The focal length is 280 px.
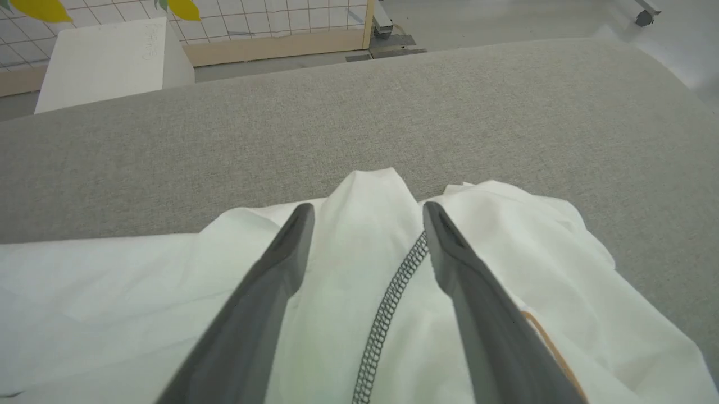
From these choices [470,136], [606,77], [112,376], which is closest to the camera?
[112,376]

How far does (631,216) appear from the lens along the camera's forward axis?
8.76 inches

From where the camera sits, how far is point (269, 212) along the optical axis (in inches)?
7.05

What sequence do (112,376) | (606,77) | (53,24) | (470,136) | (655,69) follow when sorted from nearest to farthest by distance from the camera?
(112,376)
(470,136)
(606,77)
(655,69)
(53,24)

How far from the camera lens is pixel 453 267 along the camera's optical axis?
0.080 m

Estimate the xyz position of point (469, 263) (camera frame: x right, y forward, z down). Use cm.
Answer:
(3.2, 7.9, 2.0)

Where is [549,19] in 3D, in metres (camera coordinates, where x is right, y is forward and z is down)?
(0.688, 0.956, -0.619)

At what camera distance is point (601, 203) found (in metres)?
0.224

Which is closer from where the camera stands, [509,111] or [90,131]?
[90,131]

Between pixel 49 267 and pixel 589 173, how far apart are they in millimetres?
397

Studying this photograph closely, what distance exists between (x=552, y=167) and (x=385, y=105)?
0.152m

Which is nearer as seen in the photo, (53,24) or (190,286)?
(190,286)

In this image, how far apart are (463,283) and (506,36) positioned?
106.2 centimetres

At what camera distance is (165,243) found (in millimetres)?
163

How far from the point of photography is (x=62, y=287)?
149 mm

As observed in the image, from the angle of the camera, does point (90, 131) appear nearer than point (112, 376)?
No

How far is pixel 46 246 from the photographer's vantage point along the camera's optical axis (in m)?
0.159

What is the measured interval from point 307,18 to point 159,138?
0.587 m

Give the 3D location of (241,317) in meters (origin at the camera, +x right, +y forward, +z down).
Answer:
(-0.027, 0.064, 0.029)

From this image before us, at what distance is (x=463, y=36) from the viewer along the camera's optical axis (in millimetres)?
849

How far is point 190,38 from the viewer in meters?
0.620

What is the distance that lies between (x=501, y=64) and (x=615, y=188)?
161 millimetres

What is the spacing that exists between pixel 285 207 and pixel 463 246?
0.127 m
